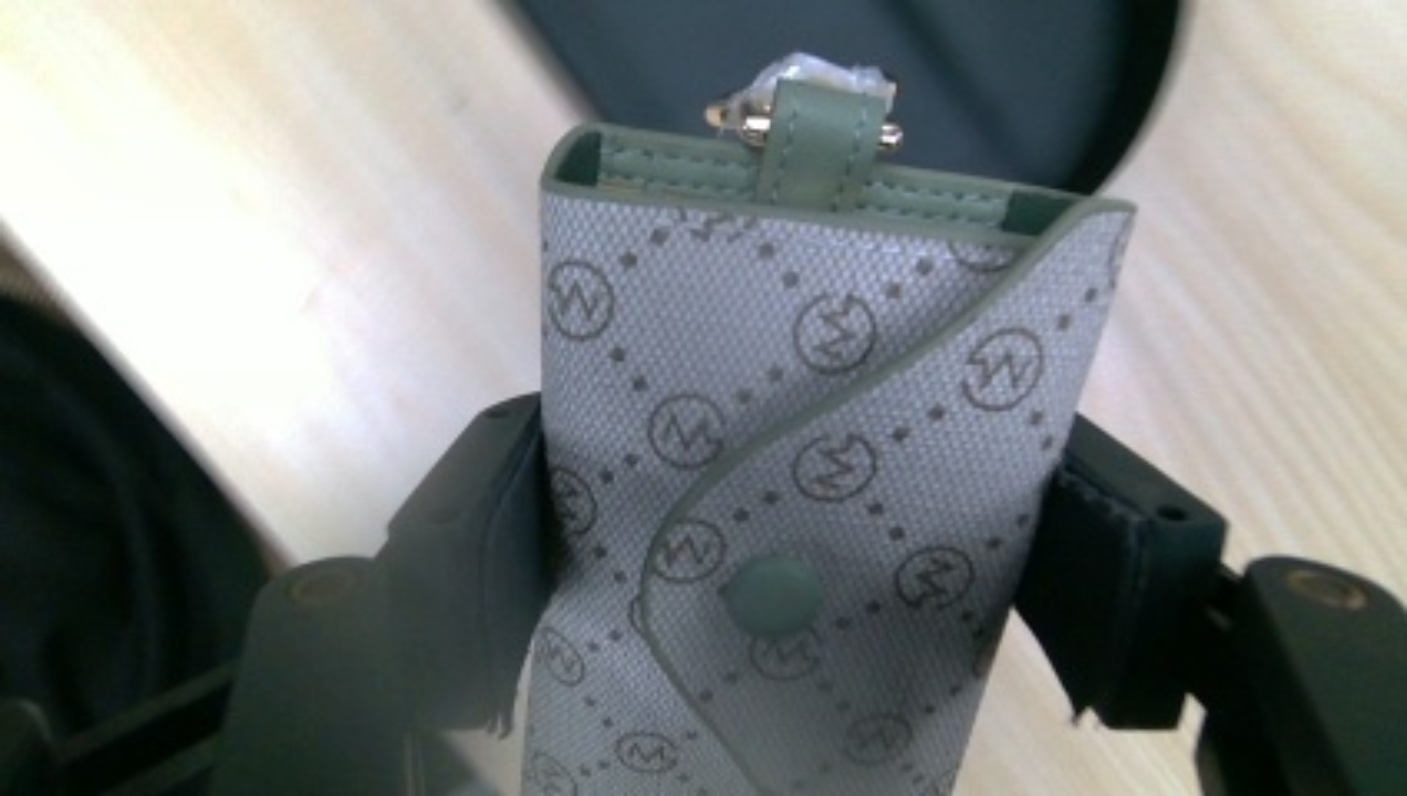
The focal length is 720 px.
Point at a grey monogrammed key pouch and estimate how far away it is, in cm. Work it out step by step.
Position in the image: (817, 356)
Endpoints: (547, 458), (1045, 474)
Span in the image = sqrt((1045 - 547)^2 + (474 - 458)^2) = 498 px
Physical span ≈ 5.1 cm
Distance = focal length * physical span / span in the image = 720 * 5.1 / 498 = 7.4 cm
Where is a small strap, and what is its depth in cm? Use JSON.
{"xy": [824, 137], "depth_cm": 6.8}
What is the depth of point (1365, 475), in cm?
23.4
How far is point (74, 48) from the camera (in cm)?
22.6
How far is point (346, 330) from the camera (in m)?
0.240
